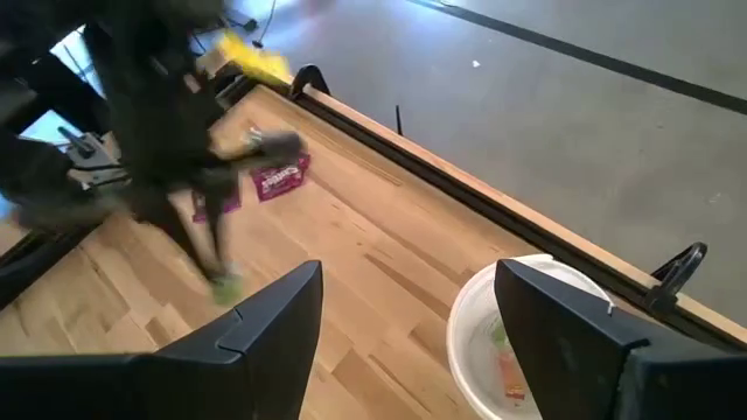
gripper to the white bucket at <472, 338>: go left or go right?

right

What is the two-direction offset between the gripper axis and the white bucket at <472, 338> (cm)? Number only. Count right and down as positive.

[8.3, 20.5]

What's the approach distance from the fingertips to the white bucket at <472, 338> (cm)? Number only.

22.1

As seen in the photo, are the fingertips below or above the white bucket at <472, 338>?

above

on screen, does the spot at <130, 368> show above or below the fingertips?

below

